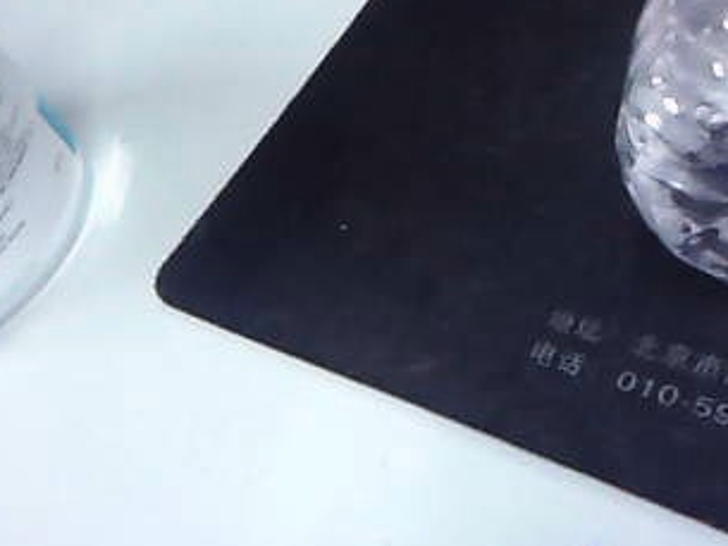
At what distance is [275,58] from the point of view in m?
0.29

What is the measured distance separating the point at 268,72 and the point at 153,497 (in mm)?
120

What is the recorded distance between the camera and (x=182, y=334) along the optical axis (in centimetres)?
24.0

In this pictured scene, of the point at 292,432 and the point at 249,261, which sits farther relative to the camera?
the point at 249,261

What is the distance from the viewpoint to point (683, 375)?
187mm

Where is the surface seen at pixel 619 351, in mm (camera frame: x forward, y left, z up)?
(195, -46, -14)

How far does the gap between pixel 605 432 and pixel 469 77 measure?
0.329ft

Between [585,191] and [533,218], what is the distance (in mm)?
12

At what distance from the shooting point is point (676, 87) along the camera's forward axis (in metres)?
0.16

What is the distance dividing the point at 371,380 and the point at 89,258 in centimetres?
9.1

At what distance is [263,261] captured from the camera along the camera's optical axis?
24.3 centimetres

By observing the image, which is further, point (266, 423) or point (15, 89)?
point (15, 89)

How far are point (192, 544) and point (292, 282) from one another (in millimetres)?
58

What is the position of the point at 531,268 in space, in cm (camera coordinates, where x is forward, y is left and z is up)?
(21.3, -3.3, 0.1)

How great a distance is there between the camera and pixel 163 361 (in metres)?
0.24

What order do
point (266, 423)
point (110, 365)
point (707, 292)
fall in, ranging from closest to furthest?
point (707, 292)
point (266, 423)
point (110, 365)

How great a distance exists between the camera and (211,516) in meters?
0.21

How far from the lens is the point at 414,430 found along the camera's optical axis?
8.00 inches

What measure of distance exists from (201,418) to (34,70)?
0.503 feet

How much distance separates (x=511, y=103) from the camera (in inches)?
9.53

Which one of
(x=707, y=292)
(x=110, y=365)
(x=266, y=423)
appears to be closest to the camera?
(x=707, y=292)

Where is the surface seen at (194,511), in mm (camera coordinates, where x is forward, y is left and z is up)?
(212, 32, -45)

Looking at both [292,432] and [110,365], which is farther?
[110,365]
